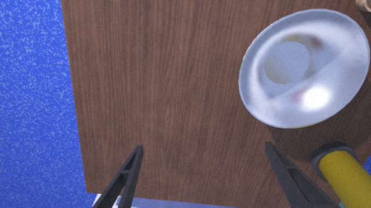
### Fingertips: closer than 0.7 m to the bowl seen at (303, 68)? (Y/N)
Y

